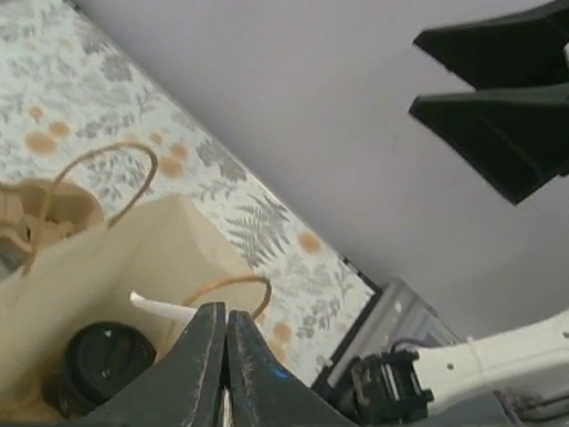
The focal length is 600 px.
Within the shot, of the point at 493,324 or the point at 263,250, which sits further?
the point at 493,324

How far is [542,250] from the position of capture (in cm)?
83.5

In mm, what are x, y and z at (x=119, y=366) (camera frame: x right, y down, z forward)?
(-143, 133, 503)

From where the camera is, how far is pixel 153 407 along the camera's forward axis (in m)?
0.079

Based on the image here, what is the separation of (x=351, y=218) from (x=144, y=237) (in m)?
0.514

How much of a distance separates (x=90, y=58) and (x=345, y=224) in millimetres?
472

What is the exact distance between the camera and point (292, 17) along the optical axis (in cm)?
84.6

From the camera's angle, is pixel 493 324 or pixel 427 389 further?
pixel 493 324

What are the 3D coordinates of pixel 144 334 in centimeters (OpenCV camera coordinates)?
(-13.1, 11.4, 54.6)

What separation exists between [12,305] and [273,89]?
0.609 metres

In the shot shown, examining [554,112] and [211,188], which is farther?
[211,188]

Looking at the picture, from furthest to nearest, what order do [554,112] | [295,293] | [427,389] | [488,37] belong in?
1. [295,293]
2. [427,389]
3. [488,37]
4. [554,112]

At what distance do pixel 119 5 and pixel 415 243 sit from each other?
1.984 ft

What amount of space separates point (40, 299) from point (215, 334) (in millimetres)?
336

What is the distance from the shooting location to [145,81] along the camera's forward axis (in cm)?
94.2

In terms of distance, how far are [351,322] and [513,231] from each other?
0.253 metres

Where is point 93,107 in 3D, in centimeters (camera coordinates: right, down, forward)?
(-27.5, -15.3, 85.1)

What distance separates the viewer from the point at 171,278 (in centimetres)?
49.5

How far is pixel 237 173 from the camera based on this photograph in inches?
36.50

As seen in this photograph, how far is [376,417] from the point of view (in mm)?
642

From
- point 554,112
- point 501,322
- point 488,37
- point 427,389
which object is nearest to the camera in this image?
point 554,112

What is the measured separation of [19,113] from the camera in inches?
30.33

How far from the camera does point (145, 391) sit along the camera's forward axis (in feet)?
0.282
